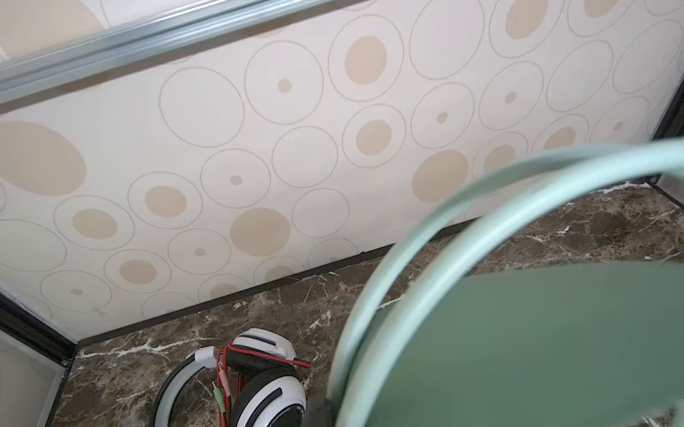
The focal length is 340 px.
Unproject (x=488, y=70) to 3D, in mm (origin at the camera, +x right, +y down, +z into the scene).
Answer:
(212, -194, 500)

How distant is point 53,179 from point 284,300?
1.230 feet

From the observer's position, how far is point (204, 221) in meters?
0.55

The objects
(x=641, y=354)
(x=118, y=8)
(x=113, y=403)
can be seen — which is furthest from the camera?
(x=113, y=403)

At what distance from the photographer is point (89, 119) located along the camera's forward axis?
0.42m

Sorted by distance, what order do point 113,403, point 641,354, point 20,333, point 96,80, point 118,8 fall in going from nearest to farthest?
1. point 641,354
2. point 118,8
3. point 96,80
4. point 113,403
5. point 20,333

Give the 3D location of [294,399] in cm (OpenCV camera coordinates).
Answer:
(-6.0, 21.8, 41.3)

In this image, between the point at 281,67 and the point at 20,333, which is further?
the point at 20,333

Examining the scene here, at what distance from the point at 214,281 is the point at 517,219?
647 mm

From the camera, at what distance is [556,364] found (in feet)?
0.21

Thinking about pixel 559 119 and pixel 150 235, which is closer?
pixel 150 235

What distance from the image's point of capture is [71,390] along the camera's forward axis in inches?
21.83

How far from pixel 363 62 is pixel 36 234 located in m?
0.53

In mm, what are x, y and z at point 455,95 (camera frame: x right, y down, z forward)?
(170, -164, 516)

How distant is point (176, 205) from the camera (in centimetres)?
52.3

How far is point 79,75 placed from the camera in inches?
13.99

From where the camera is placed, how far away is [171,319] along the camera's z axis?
0.64 m

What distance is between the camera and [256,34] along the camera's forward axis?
404 mm

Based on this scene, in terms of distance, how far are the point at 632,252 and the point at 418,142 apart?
1.245 feet

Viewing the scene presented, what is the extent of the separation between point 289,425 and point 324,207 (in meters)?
0.32

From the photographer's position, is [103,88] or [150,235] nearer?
[103,88]

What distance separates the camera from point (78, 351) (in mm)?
607

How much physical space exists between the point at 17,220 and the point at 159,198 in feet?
0.64
